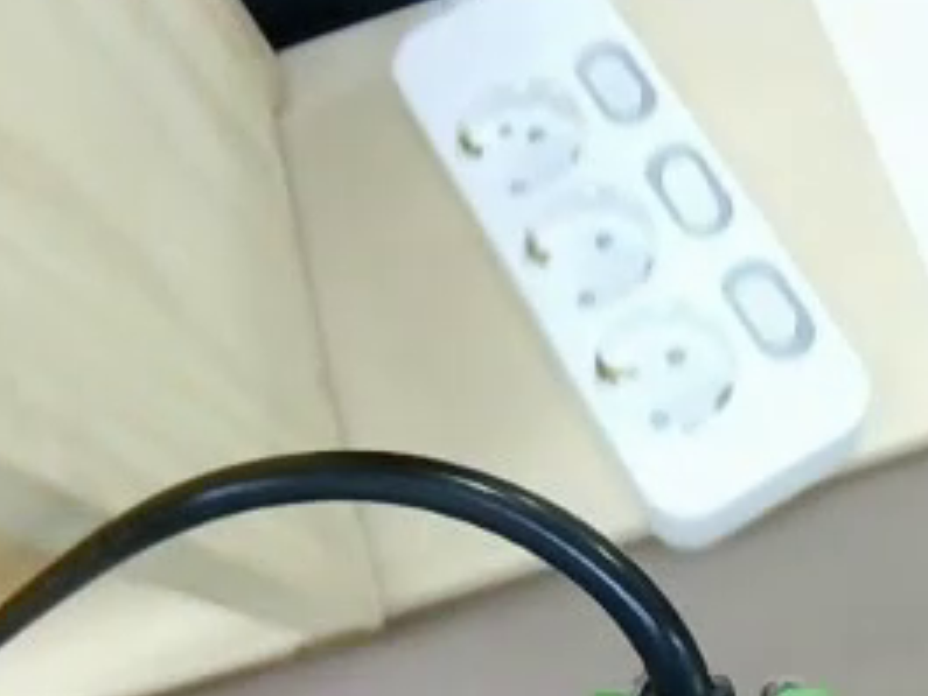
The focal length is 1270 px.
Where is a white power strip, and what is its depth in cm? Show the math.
Pixel: (716, 375)
Edge pixels: (519, 291), (725, 172)
Size in pixels = √((725 − 519)² + (291 − 172)²) = 238 px
True size ≈ 6.7 cm
Depth = focal length × true size ÷ size in pixels = 1270 × 6.7 ÷ 238 = 35.8 cm
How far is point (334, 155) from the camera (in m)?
0.408
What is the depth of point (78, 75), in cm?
23.1
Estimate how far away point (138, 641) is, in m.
0.349
